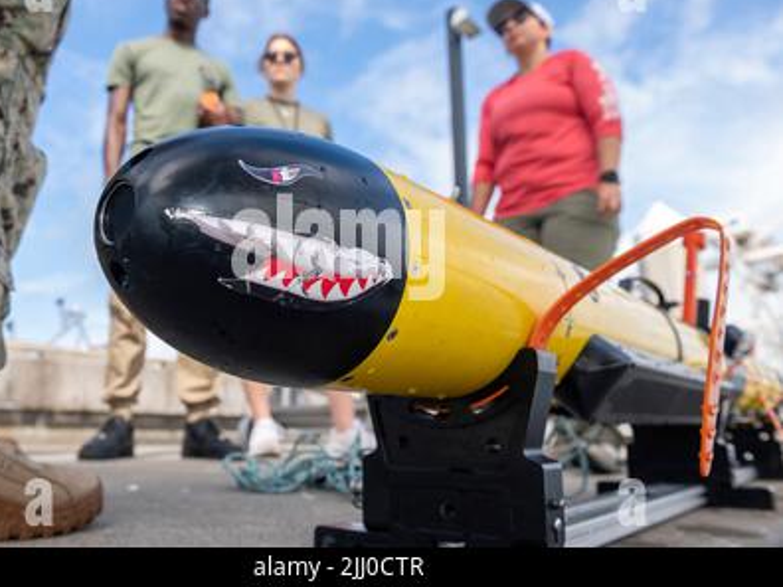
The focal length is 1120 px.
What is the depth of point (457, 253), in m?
2.152
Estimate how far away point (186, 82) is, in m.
3.907
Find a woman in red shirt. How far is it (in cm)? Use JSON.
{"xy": [550, 143], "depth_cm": 364.0}
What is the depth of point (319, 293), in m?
1.980
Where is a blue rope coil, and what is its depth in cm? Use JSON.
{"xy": [299, 469], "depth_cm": 318.7}
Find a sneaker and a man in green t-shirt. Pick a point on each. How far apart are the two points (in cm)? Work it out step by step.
Sneaker: at (206, 441), depth: about 417.2 cm
Man in green t-shirt: at (163, 113), depth: about 386.2 cm
Gap across the image: about 118.8 cm
Depth gap = 417.2 - 386.2 = 31.0 cm
Straight-line distance = sqrt(gap across the image^2 + depth gap^2) = sqrt(118.8^2 + 31.0^2) = 122.8 cm
